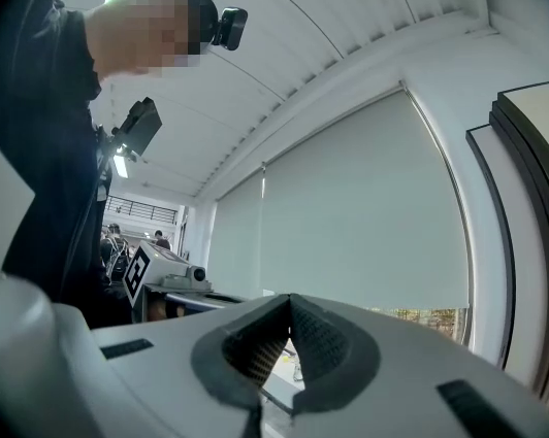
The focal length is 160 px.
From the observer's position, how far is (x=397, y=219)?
79.3 cm

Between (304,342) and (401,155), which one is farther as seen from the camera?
(401,155)

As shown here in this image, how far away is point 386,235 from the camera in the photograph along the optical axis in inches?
32.78

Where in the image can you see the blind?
[373,217]

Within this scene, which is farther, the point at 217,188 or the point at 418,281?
the point at 217,188

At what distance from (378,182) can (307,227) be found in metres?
0.676

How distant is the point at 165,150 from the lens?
2.149m

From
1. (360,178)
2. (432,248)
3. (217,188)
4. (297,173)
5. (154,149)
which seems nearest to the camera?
(432,248)

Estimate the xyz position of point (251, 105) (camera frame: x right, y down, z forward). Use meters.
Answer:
(-0.277, -1.246, 1.501)

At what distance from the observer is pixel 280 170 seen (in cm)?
177.8

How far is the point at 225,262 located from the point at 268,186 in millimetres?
1391

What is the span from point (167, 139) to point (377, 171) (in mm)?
2613

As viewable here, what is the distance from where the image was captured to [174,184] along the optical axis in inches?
126.41

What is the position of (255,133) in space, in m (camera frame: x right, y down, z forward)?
(-0.253, -1.073, 1.821)

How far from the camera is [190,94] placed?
4.246 feet

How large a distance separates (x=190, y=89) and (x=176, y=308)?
6.395 ft

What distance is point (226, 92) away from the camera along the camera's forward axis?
132.2cm

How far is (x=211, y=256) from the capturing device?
2.874 m
